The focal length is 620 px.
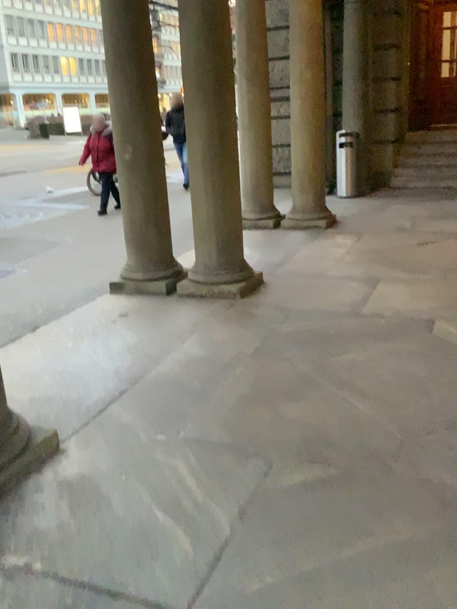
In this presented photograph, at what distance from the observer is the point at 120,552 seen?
2174mm

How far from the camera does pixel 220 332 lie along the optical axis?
14.1 ft

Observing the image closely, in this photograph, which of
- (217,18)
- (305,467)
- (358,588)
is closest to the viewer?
(358,588)

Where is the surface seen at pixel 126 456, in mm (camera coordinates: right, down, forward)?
(-458, 677, 2790)

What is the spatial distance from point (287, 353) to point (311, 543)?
5.82 feet

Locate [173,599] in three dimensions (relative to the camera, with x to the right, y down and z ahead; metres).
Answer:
(-0.17, 0.92, 1.97)

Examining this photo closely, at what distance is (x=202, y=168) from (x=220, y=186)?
7.9 inches

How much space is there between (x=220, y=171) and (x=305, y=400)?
2279 mm

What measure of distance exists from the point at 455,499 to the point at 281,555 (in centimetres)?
72

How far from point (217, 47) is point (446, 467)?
3479 mm

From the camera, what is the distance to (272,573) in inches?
80.6

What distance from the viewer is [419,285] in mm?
4924

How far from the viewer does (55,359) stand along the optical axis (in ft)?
13.1

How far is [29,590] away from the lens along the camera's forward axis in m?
2.03

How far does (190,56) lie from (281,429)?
310 cm

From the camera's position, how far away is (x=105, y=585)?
2.04 metres

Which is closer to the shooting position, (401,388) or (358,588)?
(358,588)

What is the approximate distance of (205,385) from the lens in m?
3.49

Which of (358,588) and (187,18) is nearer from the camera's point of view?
(358,588)

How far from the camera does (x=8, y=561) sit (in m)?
2.17

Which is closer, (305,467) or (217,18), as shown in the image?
(305,467)

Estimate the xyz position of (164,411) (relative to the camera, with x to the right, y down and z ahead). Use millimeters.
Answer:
(-329, 550, 3197)

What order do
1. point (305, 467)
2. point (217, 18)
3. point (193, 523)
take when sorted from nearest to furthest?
point (193, 523) < point (305, 467) < point (217, 18)
